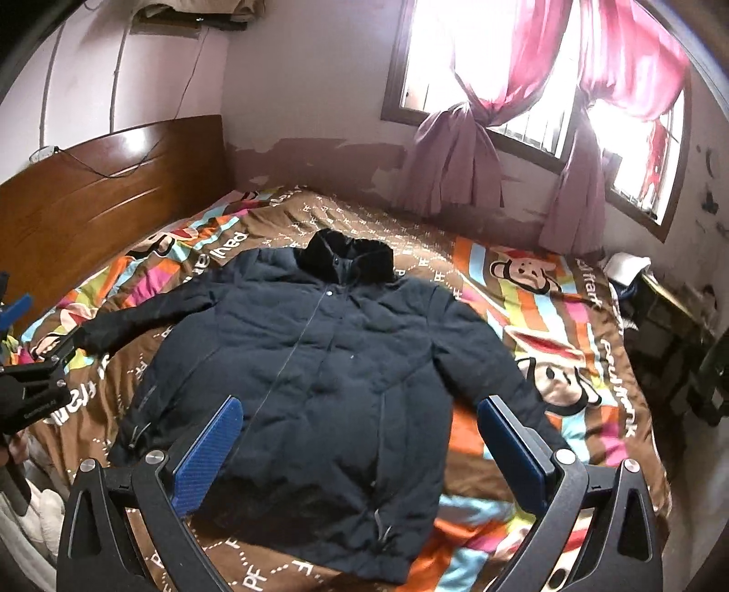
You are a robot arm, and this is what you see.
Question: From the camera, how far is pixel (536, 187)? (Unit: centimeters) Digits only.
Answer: 101.5

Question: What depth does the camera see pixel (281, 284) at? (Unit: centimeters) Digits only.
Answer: 62.7

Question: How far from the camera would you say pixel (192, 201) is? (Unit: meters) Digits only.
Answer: 1.103

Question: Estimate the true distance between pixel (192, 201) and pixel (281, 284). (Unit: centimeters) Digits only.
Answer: 93.4

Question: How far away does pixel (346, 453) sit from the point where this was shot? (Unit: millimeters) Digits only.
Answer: 337

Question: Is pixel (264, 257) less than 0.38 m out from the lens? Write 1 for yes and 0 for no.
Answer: 0

